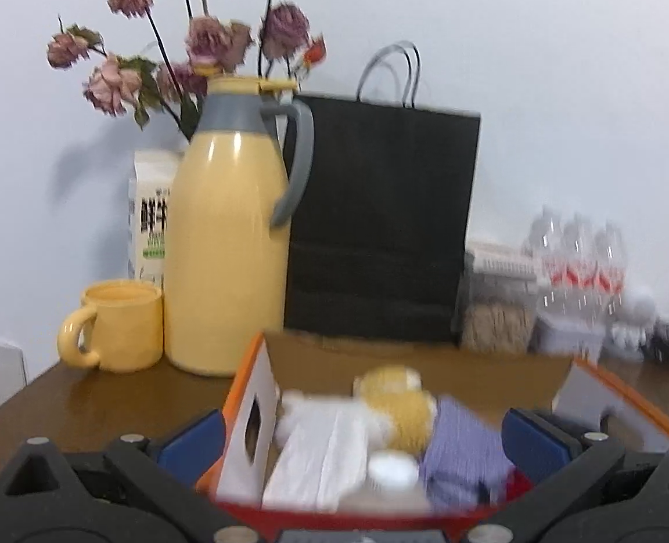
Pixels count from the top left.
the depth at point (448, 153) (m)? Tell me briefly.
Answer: Along the camera's viewing axis, point (448, 153) is 0.529 meters out.
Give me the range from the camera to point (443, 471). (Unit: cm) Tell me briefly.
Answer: Measured from the camera, point (443, 471) is 28.4 centimeters away.
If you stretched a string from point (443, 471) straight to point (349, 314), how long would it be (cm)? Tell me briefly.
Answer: The segment joining point (443, 471) and point (349, 314) has a length of 30.8 centimeters.
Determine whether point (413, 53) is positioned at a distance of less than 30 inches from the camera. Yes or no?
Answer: Yes.
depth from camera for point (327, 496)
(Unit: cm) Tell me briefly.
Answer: The camera sees point (327, 496) at a depth of 20.1 centimeters.
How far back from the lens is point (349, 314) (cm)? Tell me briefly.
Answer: The z-distance from the camera to point (349, 314) is 57.3 centimeters.
